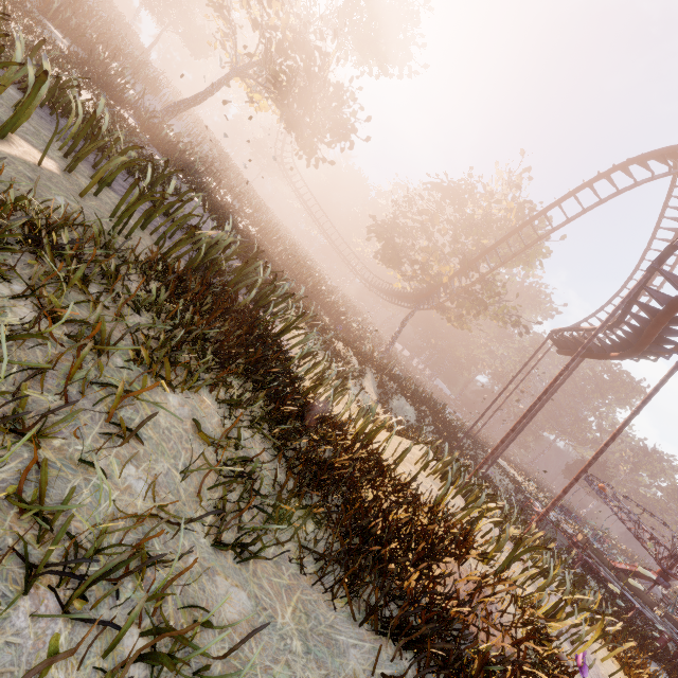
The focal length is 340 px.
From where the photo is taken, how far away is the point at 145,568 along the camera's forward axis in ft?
5.88

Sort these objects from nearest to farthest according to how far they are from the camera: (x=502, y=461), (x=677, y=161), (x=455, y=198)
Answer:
(x=677, y=161), (x=455, y=198), (x=502, y=461)

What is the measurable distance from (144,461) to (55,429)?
618 mm

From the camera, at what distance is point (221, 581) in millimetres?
2363

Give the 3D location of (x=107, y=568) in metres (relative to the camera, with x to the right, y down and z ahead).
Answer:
(-1.00, 0.99, 1.46)

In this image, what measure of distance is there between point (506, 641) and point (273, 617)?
3644mm

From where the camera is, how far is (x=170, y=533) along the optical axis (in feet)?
7.29

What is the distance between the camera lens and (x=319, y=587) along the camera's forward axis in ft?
10.5

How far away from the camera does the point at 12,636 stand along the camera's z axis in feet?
4.11

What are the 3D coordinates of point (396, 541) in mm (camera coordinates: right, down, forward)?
(742, 2609, 4359)

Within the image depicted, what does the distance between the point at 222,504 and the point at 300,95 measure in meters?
20.3

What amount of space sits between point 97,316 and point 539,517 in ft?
40.7

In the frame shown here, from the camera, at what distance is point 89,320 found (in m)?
2.54

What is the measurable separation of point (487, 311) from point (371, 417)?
92.3 ft

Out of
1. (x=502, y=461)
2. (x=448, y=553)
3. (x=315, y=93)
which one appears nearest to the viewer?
(x=448, y=553)

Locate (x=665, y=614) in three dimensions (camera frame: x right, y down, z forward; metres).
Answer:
(13.98, 11.80, 14.50)

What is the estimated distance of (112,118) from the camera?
11523 mm

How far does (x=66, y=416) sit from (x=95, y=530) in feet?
2.02

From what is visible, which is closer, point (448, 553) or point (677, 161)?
point (448, 553)

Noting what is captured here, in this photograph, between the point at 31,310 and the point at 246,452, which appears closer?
the point at 31,310

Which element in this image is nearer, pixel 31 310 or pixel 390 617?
pixel 31 310

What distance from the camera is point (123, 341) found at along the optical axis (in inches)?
114

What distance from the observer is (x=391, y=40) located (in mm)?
18344
